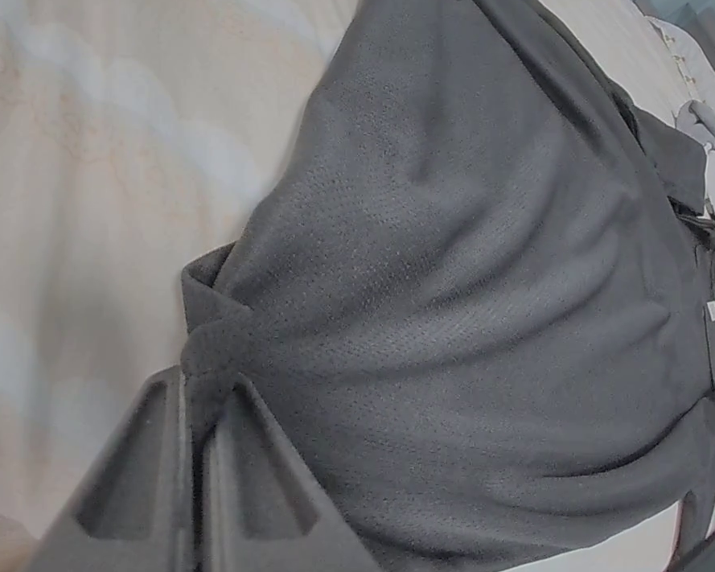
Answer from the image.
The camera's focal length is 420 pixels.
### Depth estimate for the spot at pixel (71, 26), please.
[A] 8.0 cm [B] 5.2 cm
A

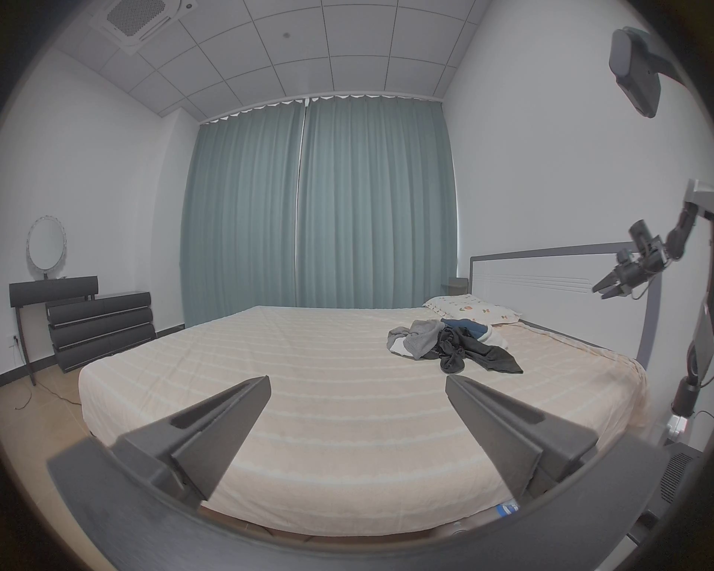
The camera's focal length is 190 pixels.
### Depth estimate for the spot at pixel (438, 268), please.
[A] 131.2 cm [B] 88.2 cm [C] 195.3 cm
C

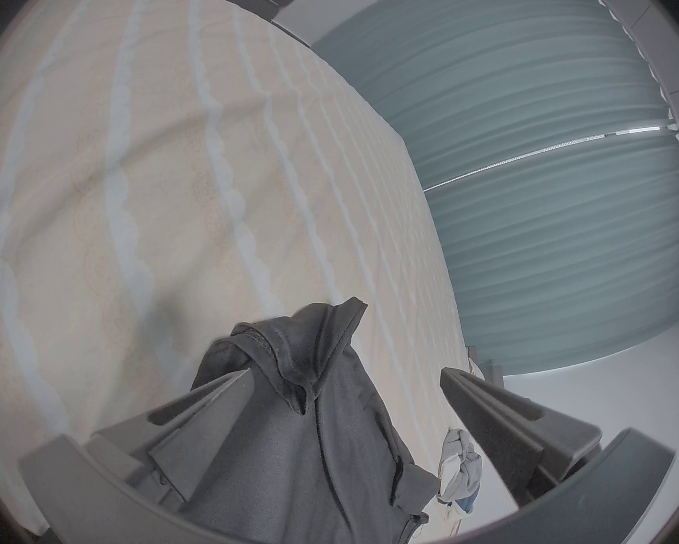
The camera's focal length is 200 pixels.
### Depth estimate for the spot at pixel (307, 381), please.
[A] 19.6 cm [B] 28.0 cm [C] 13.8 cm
C

